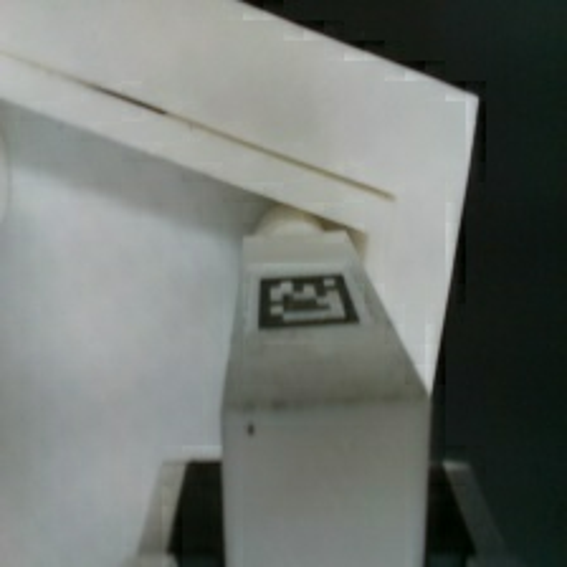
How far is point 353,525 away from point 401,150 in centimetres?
7.4

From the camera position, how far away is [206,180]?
0.467 ft

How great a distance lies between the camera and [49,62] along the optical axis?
0.357ft

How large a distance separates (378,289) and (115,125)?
0.081 metres

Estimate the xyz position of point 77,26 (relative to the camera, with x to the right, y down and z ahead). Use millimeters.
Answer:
(-56, -38, 108)

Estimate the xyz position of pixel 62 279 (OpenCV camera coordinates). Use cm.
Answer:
(-8.1, 0.0, 14.5)

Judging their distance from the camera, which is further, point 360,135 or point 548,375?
point 548,375

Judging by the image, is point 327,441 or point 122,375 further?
point 122,375

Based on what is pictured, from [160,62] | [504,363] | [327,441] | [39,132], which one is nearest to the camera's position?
[327,441]

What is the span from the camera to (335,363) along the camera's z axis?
6.6 cm

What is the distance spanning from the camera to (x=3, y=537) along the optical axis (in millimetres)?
158

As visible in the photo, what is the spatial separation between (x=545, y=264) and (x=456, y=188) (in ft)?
0.202

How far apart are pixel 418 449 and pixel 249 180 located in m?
0.070

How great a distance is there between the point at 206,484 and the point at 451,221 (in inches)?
3.33

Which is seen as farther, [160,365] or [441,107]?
[160,365]

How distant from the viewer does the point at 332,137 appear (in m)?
0.116

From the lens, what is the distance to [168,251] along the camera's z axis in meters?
0.145

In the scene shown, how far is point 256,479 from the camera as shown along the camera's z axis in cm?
6.0

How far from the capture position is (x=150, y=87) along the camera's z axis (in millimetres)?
111

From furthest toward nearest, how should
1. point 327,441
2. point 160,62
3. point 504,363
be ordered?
point 504,363
point 160,62
point 327,441

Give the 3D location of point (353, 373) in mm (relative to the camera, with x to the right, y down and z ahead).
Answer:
(10, 9, 64)

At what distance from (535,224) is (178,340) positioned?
0.137m

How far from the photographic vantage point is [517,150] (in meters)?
0.148
